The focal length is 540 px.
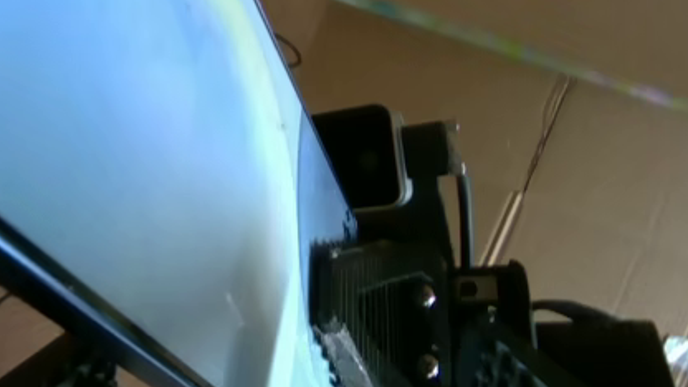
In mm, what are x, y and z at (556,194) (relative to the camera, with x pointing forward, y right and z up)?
(937, 346, 0)

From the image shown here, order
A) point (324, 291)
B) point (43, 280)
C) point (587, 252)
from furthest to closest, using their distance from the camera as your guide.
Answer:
point (587, 252) → point (324, 291) → point (43, 280)

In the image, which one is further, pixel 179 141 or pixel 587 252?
pixel 587 252

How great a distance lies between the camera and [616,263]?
921 mm

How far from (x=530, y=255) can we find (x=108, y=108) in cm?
94.4

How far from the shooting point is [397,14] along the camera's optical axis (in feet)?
3.268

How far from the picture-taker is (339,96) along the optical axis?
1.007 m

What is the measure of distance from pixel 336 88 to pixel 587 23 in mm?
433

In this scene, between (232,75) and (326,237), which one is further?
(326,237)

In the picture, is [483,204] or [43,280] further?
[483,204]

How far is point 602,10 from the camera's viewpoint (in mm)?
691

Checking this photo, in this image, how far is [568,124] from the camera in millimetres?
942

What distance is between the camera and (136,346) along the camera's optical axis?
5.9cm

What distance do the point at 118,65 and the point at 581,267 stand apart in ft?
3.166

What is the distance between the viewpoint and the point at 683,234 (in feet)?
2.997

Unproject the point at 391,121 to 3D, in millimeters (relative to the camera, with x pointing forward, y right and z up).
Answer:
(210, 17, 28)

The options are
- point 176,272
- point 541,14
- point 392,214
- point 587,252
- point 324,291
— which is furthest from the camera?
point 587,252

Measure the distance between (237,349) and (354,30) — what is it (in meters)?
0.990

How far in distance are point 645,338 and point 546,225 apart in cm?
72.4

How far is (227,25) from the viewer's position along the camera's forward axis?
0.282 feet

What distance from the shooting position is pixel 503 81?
0.961 meters

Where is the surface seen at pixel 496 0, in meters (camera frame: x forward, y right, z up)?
(0.764, 0.211, 0.270)

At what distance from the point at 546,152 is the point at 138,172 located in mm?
954
